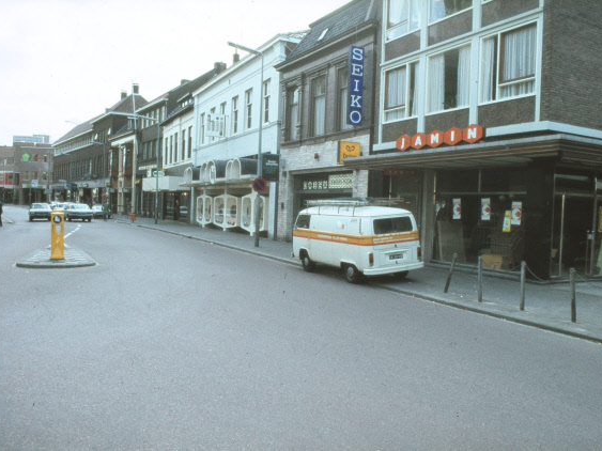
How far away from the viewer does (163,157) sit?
163ft

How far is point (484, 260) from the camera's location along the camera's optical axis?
1521cm

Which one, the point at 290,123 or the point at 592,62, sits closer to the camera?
the point at 592,62

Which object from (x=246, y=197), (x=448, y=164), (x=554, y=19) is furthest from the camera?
(x=246, y=197)

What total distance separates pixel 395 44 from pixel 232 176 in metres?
13.4

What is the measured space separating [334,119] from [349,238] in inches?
392

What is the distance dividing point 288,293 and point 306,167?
13.4 metres

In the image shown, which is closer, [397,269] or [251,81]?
[397,269]

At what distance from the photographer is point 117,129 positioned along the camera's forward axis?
6853 centimetres

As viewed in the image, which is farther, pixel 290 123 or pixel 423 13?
pixel 290 123

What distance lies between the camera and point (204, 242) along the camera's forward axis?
82.8ft

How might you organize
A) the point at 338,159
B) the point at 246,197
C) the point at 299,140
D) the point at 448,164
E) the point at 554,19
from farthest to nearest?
the point at 246,197
the point at 299,140
the point at 338,159
the point at 448,164
the point at 554,19

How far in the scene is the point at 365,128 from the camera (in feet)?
64.8

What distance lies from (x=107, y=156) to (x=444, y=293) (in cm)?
6492

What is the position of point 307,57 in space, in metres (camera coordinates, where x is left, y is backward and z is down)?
(-0.27, -23.66, -7.25)

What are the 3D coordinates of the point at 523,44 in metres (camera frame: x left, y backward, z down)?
(-5.51, -13.65, -4.49)

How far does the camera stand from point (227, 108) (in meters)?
33.6

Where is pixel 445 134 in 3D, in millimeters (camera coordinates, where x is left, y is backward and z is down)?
(-3915, -14933, -2480)

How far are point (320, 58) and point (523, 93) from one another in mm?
11217

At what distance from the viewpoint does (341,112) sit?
21.7 m

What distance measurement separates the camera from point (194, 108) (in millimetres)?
40727

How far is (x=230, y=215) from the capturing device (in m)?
32.1

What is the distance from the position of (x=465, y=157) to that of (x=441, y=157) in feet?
3.00
